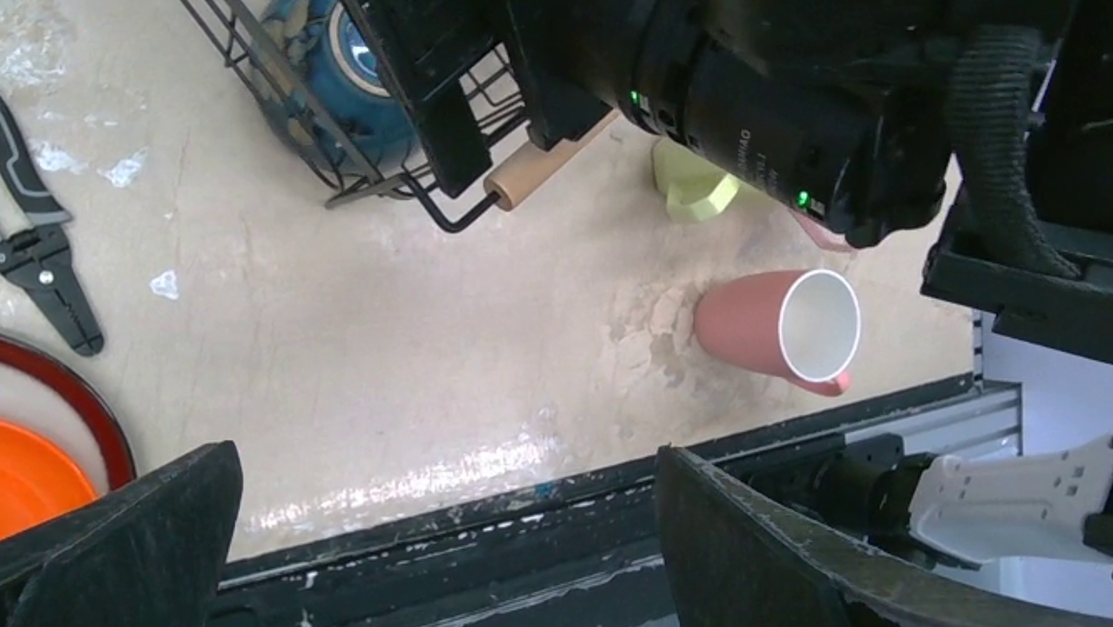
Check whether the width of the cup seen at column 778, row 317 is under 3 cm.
No

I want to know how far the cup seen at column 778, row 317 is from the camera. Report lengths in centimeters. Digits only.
50.2

